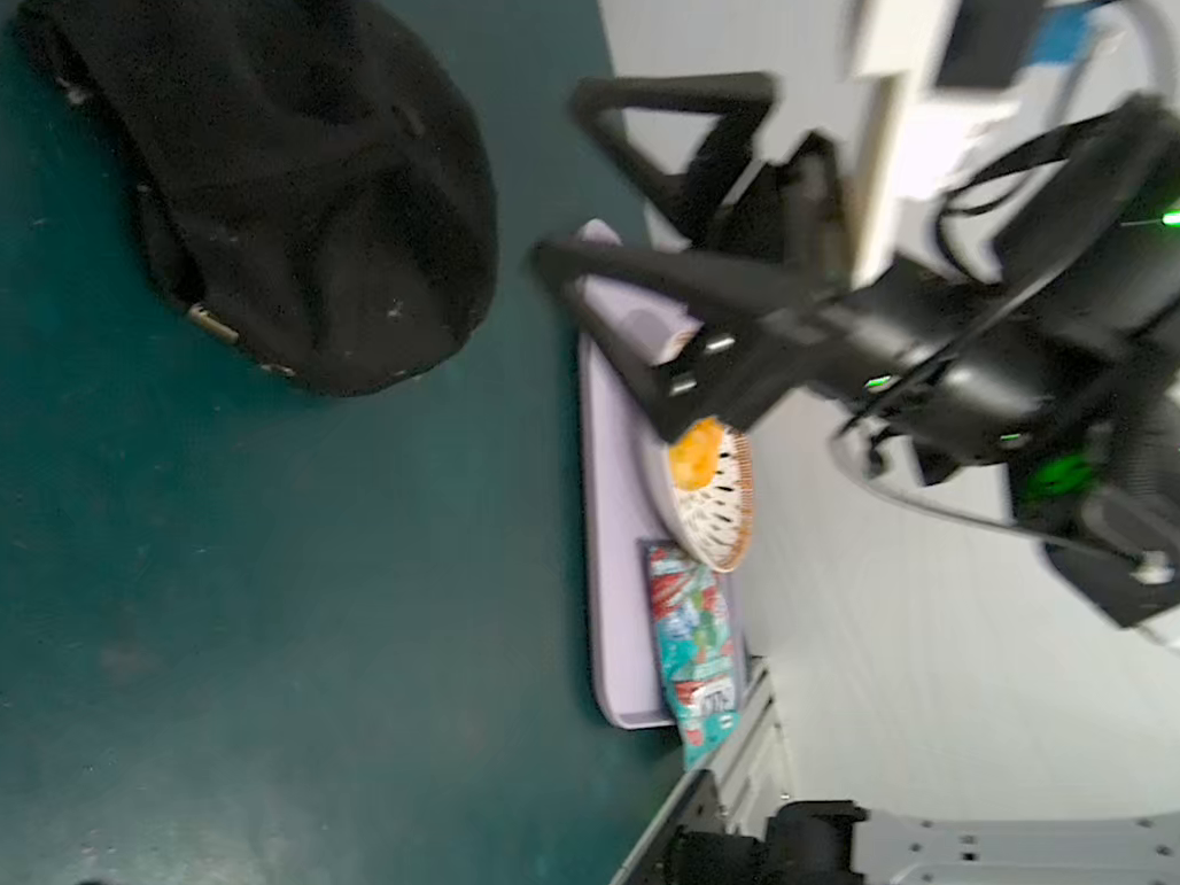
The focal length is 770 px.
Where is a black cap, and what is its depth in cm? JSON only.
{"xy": [309, 160], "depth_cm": 29.2}
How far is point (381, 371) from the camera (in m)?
0.356
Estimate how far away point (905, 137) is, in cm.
21.6
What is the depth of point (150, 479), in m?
0.299
